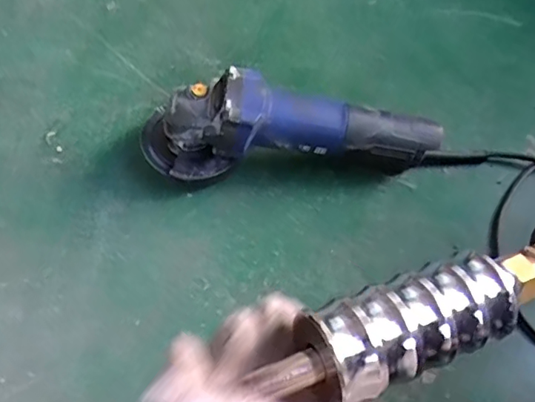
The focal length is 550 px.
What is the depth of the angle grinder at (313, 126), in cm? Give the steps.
Edges: (140, 140), (443, 128)
True size ≈ 29.9 cm
Size in pixels = √((443 - 140)² + (140 - 128)²) = 303 px
Distance = focal length × true size / size in pixels = 550 × 29.9 / 303 = 54.3 cm
